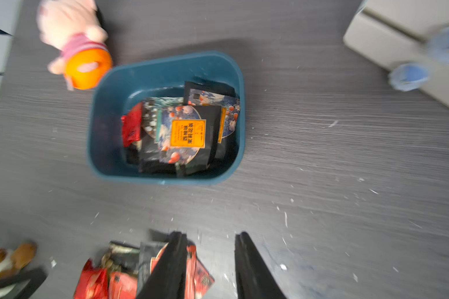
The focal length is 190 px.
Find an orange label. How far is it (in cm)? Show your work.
Pixel: (188, 129)
Edge pixels: (171, 133), (205, 133)
Span in the image = 205 - 171 = 34 px
Actual span: about 5.0 cm
Depth = focal length * actual span / span in the image = 190 * 5.0 / 34 = 27.9 cm
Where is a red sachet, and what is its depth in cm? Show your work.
Pixel: (92, 288)
Edge pixels: (78, 280), (107, 280)
Span in the image = 107 - 78 = 29 px
Actual span: about 4.7 cm
Depth = focal length * actual span / span in the image = 190 * 4.7 / 29 = 30.8 cm
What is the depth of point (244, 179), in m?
0.289
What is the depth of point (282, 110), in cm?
28.6
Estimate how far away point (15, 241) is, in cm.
41.4
